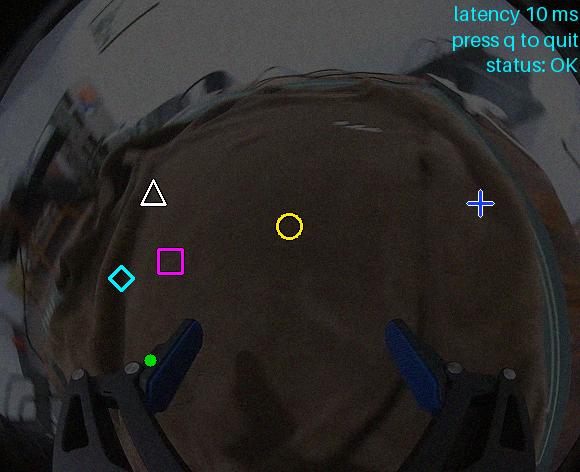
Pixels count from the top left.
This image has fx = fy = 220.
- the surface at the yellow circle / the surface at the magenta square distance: 12 cm
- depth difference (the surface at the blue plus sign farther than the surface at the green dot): 8 cm
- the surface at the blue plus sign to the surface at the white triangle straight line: 39 cm
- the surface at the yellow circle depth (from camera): 18 cm
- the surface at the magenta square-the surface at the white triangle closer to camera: The surface at the magenta square
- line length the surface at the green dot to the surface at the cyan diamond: 18 cm
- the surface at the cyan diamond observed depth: 19 cm
